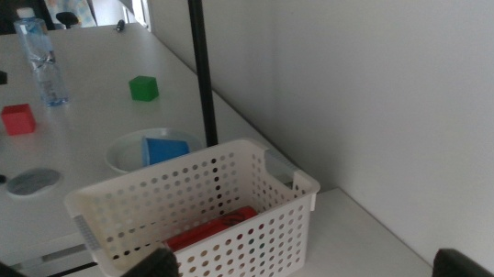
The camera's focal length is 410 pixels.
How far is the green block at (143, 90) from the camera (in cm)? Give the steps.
Real size ≈ 6.1 cm
Opposite edges: (143, 76), (143, 100)
Size in pixels = 100 - 76 = 24 px
Depth = focal length * real size / size in pixels = 410 * 6.1 / 24 = 104.2 cm
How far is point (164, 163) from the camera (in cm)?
57.9
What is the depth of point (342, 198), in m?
0.762
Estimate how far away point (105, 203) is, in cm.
54.8
